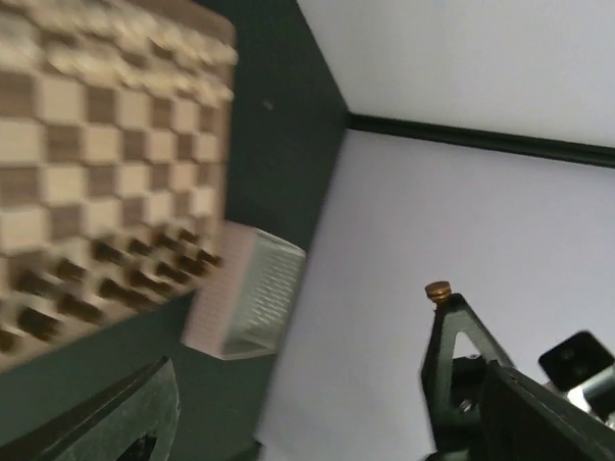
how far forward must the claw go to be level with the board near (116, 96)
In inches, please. Estimated 10.2 inches.
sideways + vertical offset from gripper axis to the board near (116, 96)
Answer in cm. You'd move 17.0 centimeters to the left and 4.4 centimeters up.
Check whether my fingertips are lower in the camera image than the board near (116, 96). Yes.
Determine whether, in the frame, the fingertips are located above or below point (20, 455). The fingertips appear above point (20, 455) in the frame.
